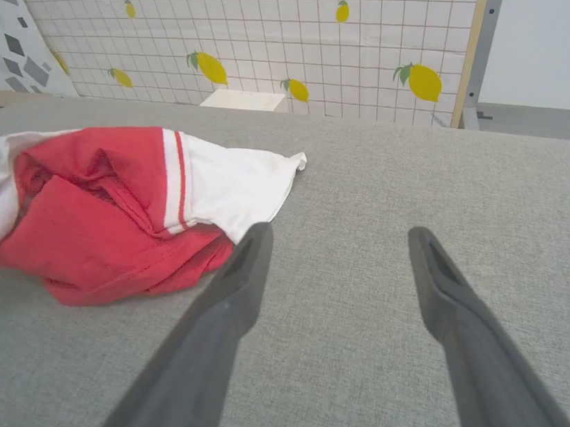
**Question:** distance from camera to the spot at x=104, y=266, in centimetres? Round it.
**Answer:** It's roughly 24 centimetres from the lens.

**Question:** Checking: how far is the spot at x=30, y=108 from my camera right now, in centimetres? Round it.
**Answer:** The camera is 55 centimetres from the spot at x=30, y=108.

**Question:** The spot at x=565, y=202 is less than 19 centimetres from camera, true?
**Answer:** No

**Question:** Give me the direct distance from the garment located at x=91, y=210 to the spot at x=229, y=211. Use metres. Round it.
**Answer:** ~0.09 metres

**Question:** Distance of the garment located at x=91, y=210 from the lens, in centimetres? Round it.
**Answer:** Looks like 25 centimetres.

